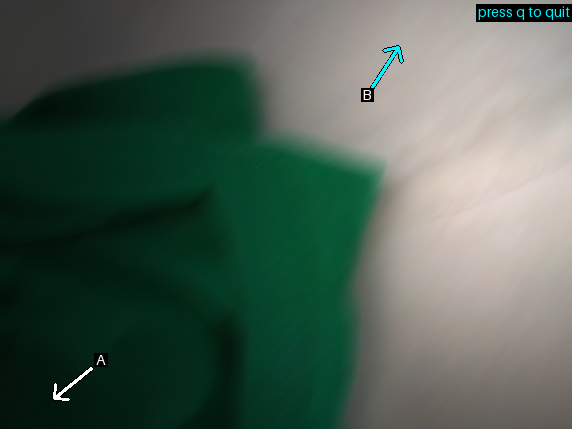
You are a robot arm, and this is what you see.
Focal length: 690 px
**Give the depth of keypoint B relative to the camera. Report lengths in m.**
0.183 m

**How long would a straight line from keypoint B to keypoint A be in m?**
0.128 m

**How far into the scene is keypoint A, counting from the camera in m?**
0.176 m

